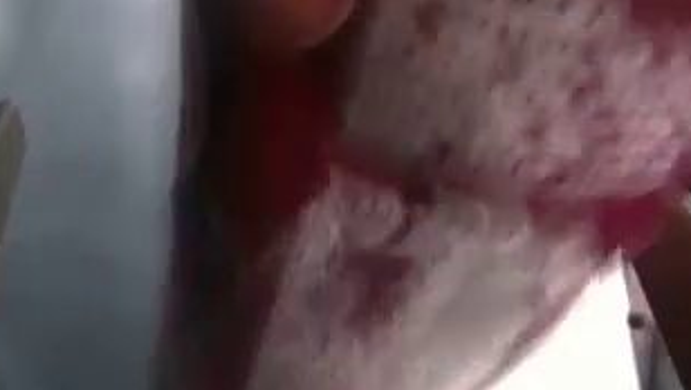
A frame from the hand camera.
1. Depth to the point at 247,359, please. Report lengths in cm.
10.9cm
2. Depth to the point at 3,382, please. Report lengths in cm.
21.4cm
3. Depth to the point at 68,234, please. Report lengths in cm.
24.9cm
